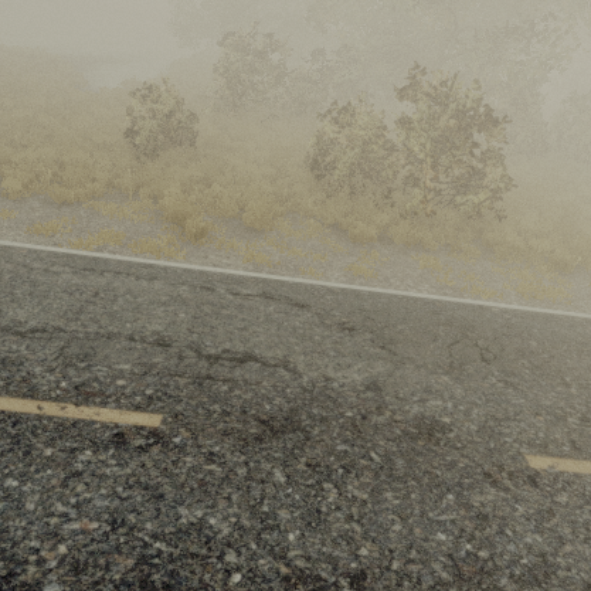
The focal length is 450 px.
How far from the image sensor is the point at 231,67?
56.0 feet

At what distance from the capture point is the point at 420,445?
5045 mm

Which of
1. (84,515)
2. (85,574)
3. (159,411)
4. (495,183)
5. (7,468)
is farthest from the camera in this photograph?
(495,183)

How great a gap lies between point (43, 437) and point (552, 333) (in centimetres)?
749

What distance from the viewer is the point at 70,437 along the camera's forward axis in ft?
14.9

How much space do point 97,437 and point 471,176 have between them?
30.5ft

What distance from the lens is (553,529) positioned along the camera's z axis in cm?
439

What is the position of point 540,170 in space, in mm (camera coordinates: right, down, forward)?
(9188, -4660, 17181)

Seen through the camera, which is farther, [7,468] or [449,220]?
[449,220]

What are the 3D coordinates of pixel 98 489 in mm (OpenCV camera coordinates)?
(-1806, 1782, 4106)

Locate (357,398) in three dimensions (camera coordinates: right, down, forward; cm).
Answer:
(76, 128, 555)

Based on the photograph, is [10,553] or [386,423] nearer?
[10,553]

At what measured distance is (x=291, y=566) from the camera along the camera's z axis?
3.77 m

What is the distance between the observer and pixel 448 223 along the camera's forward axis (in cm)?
1108

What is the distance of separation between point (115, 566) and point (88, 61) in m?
31.8

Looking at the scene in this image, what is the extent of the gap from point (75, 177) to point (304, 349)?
24.2 ft

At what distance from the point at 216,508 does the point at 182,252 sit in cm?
538

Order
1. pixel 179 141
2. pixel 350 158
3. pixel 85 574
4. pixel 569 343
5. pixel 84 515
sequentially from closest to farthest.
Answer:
pixel 85 574 → pixel 84 515 → pixel 569 343 → pixel 350 158 → pixel 179 141

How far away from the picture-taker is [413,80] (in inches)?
419

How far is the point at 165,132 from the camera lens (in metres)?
13.5

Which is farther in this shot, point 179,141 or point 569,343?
point 179,141

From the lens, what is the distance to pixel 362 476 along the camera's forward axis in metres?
4.60
